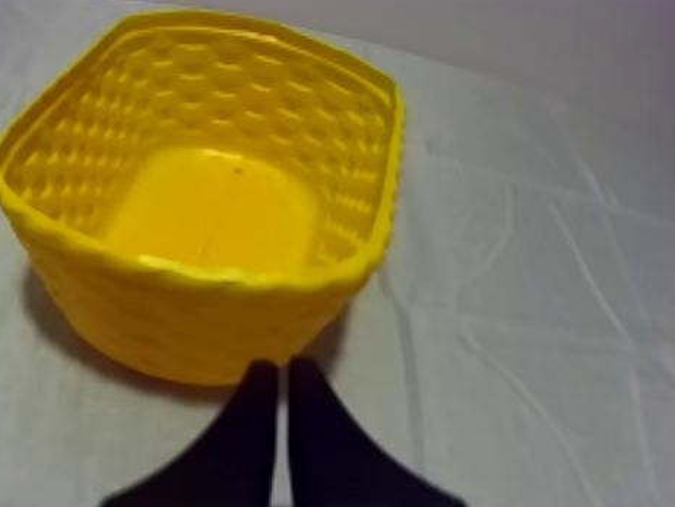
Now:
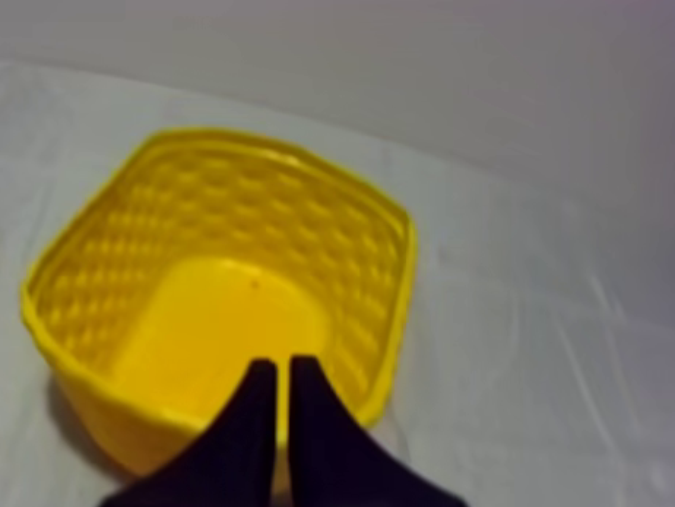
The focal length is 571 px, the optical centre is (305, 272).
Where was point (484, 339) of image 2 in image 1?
[479, 222]
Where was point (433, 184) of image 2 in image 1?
[415, 80]
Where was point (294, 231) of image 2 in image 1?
[275, 113]
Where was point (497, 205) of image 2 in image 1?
[482, 99]
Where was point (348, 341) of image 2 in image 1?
[338, 216]
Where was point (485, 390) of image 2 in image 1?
[485, 271]
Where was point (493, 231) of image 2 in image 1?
[480, 123]
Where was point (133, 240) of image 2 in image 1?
[108, 125]
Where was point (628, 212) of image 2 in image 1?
[616, 111]
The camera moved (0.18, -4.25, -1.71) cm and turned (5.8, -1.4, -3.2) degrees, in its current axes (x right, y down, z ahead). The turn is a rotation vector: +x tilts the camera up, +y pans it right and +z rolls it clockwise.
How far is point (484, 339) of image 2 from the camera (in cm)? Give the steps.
In image 1: (479, 222)
Lens distortion: too large to triangulate
Estimated depth ≈ 44.4 cm
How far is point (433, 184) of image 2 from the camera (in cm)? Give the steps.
In image 1: (415, 80)
Lens distortion: too large to triangulate
Estimated depth ≈ 59.4 cm
